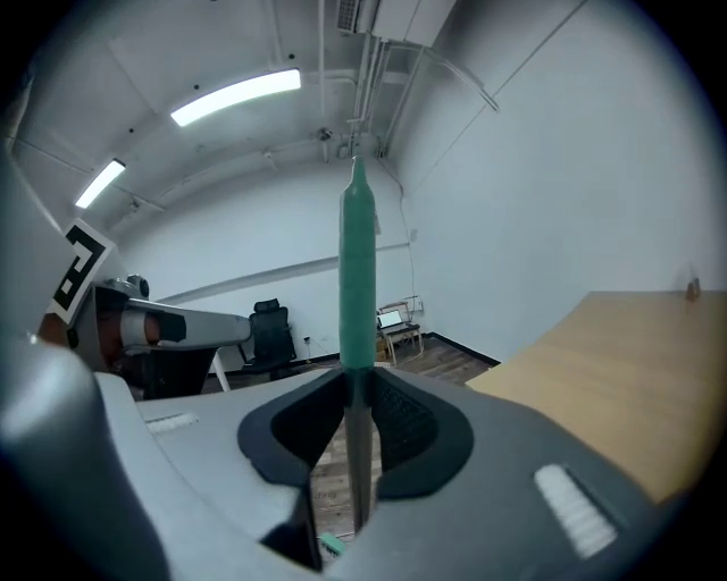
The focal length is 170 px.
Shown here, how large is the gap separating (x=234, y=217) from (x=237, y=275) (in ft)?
2.783

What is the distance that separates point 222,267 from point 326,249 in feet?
5.026

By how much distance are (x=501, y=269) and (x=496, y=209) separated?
468 millimetres

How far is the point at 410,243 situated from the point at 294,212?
5.639ft

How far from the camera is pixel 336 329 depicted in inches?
93.28

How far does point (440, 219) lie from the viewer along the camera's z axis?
1.747 metres

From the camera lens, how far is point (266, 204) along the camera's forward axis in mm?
2143

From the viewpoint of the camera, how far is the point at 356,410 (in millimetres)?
101

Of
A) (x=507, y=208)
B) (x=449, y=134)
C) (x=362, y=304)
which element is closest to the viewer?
(x=362, y=304)

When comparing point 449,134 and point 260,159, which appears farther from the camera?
point 260,159

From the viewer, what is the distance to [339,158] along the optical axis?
2.290 metres

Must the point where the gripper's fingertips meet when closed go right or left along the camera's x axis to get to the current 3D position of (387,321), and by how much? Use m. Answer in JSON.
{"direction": "right", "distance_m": 0.364}

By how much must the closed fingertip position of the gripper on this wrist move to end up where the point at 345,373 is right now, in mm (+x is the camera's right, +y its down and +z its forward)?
(-2, 5, -3)

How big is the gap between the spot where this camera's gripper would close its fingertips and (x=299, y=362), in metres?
2.575

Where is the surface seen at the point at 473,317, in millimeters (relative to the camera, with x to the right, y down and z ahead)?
(1155, 336, 1544)

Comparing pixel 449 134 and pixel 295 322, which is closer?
pixel 449 134

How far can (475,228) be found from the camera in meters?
1.307

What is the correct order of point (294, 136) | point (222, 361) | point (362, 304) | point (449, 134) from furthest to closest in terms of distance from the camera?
1. point (222, 361)
2. point (294, 136)
3. point (449, 134)
4. point (362, 304)

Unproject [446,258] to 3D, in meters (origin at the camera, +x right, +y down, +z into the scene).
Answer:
(0.985, -0.292, 1.795)

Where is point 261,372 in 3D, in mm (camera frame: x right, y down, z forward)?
(-925, 847, 1410)

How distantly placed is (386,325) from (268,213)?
218.6 centimetres

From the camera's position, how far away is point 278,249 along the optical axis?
2183mm

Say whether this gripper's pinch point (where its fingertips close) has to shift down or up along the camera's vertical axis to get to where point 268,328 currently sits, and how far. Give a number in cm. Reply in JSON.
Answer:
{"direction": "down", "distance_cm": 49.5}

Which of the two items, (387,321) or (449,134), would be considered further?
(387,321)

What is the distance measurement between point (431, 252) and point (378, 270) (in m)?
0.748

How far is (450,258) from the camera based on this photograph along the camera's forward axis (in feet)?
5.694

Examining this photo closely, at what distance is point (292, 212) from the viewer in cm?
220.5
